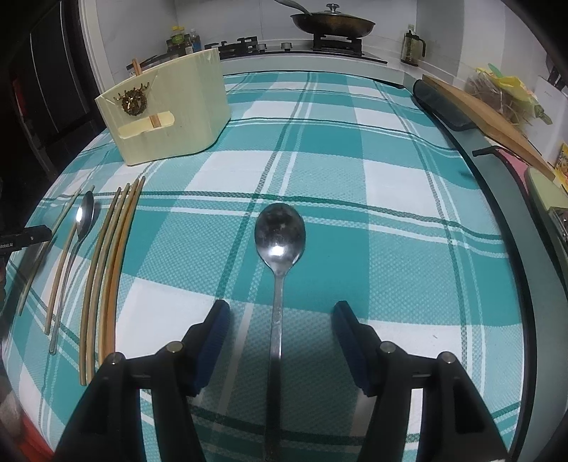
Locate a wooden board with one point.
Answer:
[490, 117]

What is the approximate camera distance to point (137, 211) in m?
0.193

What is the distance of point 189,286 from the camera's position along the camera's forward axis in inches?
5.67

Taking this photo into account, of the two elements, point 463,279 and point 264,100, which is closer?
point 463,279

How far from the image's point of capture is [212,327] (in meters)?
0.094

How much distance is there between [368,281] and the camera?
0.450 ft

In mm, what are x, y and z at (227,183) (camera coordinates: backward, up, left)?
(-203, 61, 52)

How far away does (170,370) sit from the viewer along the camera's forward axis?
0.204 feet

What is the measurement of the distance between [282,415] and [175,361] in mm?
71

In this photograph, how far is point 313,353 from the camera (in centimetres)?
11.6

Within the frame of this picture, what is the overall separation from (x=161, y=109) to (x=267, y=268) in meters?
0.215

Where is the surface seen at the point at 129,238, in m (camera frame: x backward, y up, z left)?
(-0.174, 0.007, 0.146)

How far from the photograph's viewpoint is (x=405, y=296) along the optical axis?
0.418 feet

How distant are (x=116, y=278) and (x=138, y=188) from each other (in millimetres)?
118

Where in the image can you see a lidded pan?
[332,23]

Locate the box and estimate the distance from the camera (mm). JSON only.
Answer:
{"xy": [167, 113], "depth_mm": 191}

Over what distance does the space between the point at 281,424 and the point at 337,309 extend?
0.075 m

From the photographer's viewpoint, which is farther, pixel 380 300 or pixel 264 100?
pixel 264 100

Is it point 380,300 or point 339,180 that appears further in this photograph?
point 339,180

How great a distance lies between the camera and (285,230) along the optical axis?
0.480 ft
